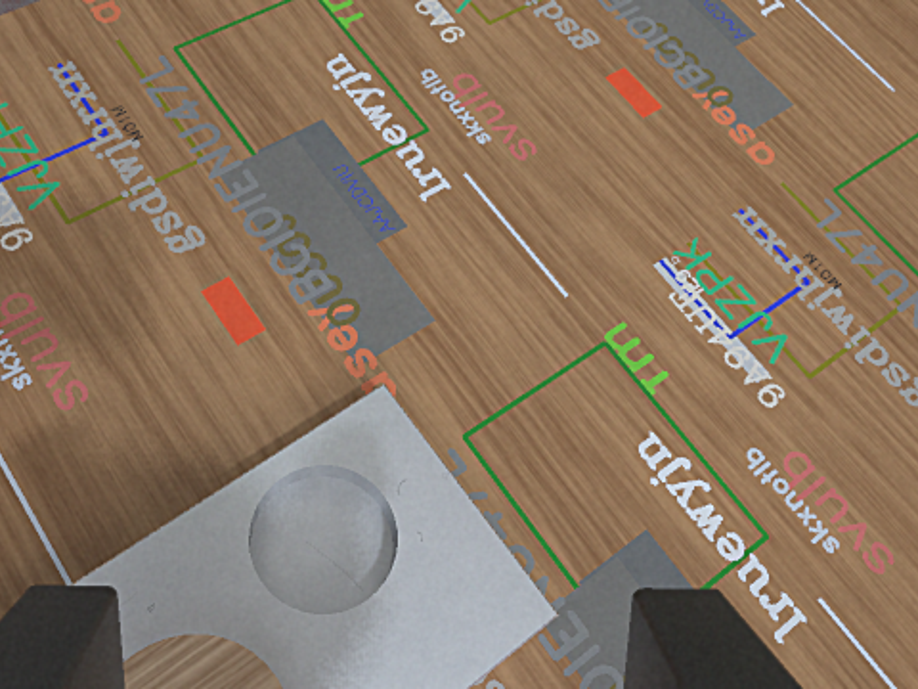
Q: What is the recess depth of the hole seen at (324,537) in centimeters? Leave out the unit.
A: 1.0
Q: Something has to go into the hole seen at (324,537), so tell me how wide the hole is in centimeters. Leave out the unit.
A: 3.5
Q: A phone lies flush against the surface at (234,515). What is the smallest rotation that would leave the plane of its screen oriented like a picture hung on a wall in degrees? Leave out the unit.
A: 90
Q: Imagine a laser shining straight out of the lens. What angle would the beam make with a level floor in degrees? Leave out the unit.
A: 63
